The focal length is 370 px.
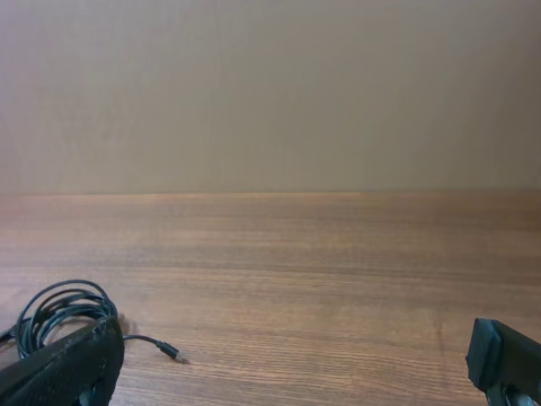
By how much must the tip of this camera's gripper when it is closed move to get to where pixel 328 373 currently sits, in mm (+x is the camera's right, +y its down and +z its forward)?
(40, 106, 203)

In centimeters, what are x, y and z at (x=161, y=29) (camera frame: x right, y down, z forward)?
(-16.3, -26.2, 56.6)

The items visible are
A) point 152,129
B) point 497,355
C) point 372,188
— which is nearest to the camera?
point 497,355

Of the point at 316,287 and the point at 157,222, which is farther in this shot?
the point at 157,222

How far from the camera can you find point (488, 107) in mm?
503

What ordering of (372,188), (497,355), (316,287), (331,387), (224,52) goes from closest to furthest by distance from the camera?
(497,355), (331,387), (316,287), (224,52), (372,188)

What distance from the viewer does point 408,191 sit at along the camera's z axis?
1.931ft

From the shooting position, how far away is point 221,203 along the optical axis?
62.9 centimetres

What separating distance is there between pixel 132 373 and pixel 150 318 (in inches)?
2.71

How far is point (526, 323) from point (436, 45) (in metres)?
0.369

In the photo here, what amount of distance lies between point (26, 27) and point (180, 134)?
29.1 centimetres

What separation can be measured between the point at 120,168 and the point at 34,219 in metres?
0.162

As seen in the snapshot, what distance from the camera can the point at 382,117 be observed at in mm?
546

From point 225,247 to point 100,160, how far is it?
35.5cm

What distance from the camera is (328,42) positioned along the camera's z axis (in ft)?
1.692

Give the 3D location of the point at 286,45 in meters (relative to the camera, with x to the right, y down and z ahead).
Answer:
(0.025, -0.230, 0.532)

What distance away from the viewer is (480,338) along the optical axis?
0.292ft

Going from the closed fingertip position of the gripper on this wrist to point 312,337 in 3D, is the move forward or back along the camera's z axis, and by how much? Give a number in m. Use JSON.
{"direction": "forward", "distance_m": 0.241}

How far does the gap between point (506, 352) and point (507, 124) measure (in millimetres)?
543

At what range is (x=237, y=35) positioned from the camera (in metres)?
0.543

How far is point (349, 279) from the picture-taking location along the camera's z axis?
0.405m

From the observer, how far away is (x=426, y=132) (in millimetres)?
541

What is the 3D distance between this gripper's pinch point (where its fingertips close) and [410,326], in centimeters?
27.6

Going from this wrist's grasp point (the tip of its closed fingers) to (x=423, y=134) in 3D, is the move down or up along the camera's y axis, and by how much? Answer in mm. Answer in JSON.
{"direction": "up", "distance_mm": 140}

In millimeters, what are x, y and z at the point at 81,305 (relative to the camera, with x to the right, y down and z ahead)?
(-192, 104, 390)

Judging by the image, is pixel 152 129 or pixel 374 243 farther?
pixel 152 129

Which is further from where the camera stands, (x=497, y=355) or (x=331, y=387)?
(x=331, y=387)
